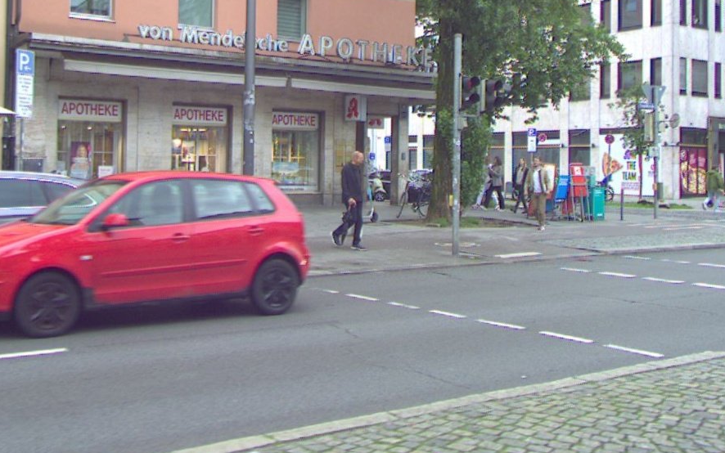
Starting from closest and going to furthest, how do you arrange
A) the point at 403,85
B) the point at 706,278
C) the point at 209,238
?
the point at 209,238 < the point at 706,278 < the point at 403,85

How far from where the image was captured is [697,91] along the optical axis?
4384 cm

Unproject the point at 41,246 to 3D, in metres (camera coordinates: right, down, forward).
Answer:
(-2.97, 0.20, 7.16)

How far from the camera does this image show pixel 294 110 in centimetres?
2485

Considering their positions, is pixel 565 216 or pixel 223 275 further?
pixel 565 216

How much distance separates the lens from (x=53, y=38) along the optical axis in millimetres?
17930

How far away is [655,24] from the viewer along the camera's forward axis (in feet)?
139

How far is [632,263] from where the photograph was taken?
13887mm

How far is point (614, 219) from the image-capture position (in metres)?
23.0

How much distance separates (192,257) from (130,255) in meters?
0.68

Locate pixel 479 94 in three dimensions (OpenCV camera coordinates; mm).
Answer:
(2112, -2358, 15329)

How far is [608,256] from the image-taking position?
14608 millimetres

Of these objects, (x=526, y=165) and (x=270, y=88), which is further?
(x=270, y=88)

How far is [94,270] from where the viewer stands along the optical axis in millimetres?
7128

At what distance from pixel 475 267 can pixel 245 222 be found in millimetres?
5409

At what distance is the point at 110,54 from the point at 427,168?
8.61 m

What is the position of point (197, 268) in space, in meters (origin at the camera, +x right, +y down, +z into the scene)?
(-1.63, 0.41, 7.88)

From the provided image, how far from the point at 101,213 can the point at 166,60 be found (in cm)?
1363

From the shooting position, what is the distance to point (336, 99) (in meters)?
25.4

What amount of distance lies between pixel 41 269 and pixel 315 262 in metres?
3.01

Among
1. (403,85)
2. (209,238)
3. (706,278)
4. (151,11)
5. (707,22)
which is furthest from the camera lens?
(707,22)

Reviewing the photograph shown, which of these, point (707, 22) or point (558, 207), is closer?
point (558, 207)

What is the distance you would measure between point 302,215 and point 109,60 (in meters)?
12.5
